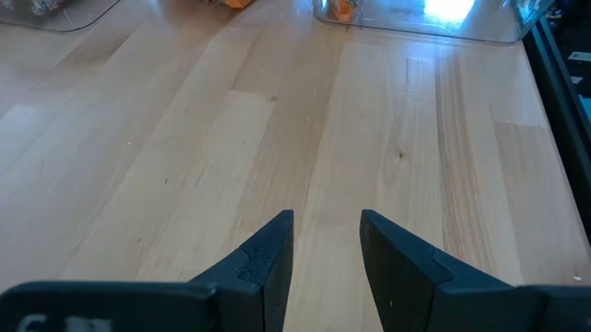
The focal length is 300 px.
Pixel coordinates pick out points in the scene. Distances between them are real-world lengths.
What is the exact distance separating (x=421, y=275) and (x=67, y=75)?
1.197 ft

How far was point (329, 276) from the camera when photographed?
18.6cm

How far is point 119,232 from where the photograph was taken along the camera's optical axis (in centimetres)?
20.3

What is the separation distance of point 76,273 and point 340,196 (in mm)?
180

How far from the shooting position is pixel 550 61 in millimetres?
296

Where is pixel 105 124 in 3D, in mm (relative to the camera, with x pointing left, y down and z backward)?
(167, -38, -258)

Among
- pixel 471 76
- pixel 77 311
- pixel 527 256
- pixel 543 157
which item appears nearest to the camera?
pixel 77 311

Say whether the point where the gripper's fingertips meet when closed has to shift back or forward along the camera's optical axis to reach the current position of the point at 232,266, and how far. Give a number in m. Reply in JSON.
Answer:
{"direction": "back", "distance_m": 0.045}

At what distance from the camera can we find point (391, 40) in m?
0.323

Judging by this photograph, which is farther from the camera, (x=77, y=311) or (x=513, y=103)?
(x=513, y=103)

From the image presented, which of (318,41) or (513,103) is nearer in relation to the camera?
(513,103)

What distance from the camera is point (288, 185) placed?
223 mm

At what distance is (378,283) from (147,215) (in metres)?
0.178

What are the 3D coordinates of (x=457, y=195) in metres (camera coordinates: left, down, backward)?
(-0.117, 0.020, -0.217)

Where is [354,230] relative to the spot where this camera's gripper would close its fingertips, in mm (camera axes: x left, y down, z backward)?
(-28, 23, -94)

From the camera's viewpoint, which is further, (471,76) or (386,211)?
(471,76)

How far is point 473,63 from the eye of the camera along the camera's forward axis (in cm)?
30.1

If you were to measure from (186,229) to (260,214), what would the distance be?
0.170ft

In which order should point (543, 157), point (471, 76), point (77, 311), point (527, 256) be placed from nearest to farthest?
point (77, 311) < point (527, 256) < point (543, 157) < point (471, 76)

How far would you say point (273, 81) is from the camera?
28.7cm

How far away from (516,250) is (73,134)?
0.350m

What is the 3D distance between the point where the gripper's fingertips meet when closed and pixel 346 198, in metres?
0.110

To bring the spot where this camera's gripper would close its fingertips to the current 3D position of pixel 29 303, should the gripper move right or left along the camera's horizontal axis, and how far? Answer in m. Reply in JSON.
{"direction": "left", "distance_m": 0.042}

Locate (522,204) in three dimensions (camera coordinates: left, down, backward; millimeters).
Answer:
(-162, 25, -213)

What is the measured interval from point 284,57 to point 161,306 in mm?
303

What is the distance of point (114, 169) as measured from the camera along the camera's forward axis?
232 mm

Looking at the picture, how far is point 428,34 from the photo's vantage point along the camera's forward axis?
330 millimetres
